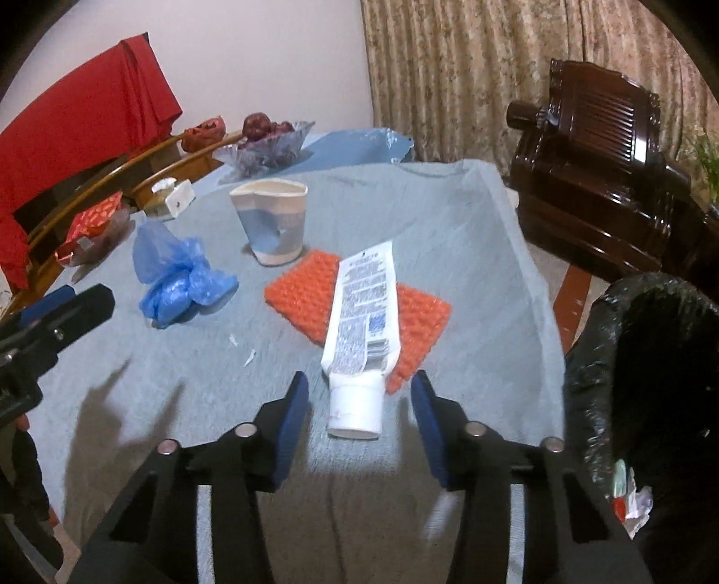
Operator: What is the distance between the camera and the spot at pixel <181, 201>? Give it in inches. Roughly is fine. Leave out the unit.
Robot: 19
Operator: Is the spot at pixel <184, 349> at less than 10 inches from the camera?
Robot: yes
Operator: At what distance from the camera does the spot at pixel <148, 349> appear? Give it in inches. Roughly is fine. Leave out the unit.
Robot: 8
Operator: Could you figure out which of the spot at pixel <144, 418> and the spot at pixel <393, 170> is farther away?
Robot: spot at pixel <393, 170>
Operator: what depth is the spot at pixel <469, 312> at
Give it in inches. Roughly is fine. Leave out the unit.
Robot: 7
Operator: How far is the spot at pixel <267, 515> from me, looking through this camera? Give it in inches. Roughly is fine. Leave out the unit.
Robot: 4
